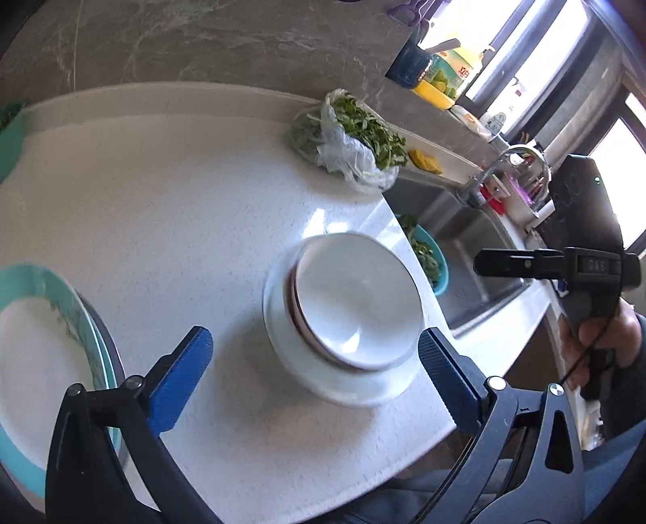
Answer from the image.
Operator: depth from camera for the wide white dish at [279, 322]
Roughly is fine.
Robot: 188 millimetres.
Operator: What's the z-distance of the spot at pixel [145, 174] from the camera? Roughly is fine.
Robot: 280 millimetres.
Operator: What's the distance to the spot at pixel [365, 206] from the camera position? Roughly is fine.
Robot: 438 millimetres.
